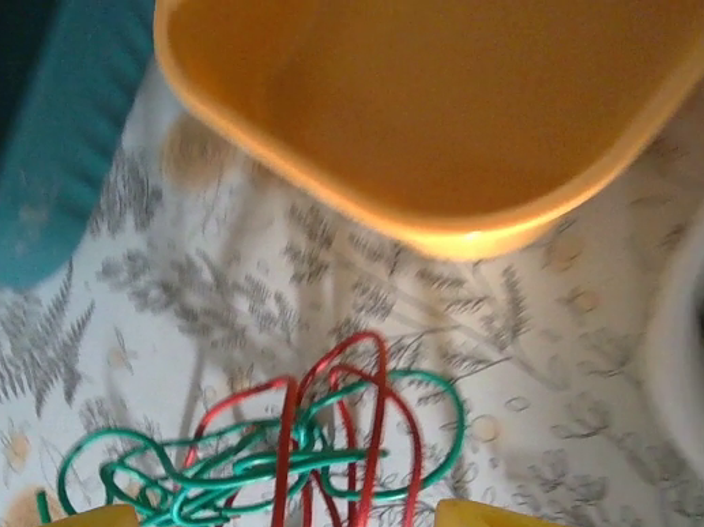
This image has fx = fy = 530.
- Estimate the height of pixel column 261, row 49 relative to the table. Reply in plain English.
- Pixel column 261, row 49 is 1.6 cm above the table.
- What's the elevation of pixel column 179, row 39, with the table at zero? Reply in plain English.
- Measured up from the table, pixel column 179, row 39 is at 6.0 cm.
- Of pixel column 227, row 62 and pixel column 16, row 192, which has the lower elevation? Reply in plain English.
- The one that's lower is pixel column 227, row 62.
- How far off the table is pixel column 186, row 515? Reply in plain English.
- Measured up from the table, pixel column 186, row 515 is at 1.7 cm.
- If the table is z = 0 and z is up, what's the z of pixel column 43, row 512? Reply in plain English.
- Pixel column 43, row 512 is 0.0 cm above the table.
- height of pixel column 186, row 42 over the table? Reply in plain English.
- Relative to the table, the height of pixel column 186, row 42 is 5.6 cm.
